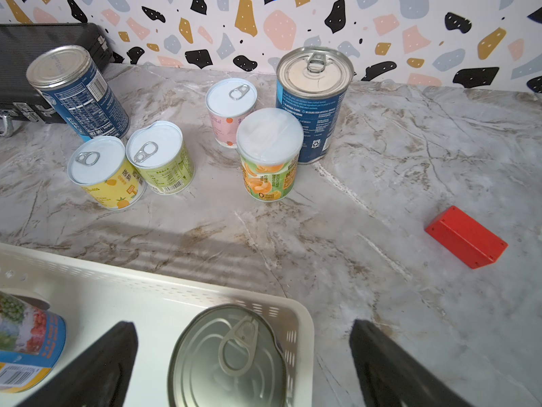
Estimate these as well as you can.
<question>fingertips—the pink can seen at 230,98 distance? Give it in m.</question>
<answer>0.302 m.</answer>
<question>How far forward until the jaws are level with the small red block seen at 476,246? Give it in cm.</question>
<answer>13.2 cm.</answer>
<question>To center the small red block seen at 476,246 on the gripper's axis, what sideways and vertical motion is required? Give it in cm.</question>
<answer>Right by 24.0 cm, down by 5.7 cm.</answer>
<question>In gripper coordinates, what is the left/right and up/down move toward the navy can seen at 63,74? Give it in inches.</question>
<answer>Left by 9.6 in, up by 3.7 in.</answer>
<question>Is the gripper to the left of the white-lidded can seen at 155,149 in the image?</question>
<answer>No.</answer>
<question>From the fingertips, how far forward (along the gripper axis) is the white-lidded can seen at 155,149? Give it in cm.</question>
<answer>22.8 cm.</answer>
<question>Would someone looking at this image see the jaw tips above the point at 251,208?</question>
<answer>No.</answer>
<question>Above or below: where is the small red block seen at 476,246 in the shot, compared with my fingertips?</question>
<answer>Above.</answer>
